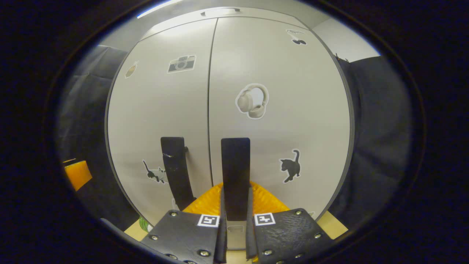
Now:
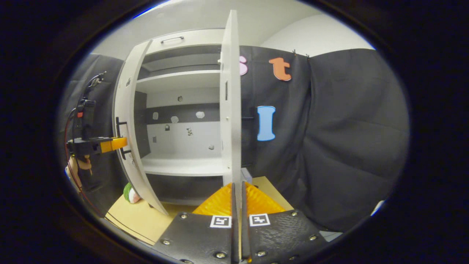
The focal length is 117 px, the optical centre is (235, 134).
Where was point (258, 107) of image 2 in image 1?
hidden
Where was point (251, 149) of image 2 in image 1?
hidden
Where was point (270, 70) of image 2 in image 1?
hidden
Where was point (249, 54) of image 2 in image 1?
hidden
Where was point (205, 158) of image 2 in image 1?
hidden
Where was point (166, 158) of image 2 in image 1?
hidden
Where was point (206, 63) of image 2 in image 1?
hidden
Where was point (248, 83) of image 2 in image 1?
hidden
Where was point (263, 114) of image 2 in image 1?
hidden
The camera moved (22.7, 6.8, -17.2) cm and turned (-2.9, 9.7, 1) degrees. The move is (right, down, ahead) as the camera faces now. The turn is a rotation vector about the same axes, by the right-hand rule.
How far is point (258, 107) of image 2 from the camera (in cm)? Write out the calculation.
Same point in image 1: hidden, so can't triangulate
Estimated depth ≈ 80.5 cm
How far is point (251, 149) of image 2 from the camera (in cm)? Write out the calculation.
Same point in image 1: hidden, so can't triangulate
Estimated depth ≈ 83.4 cm
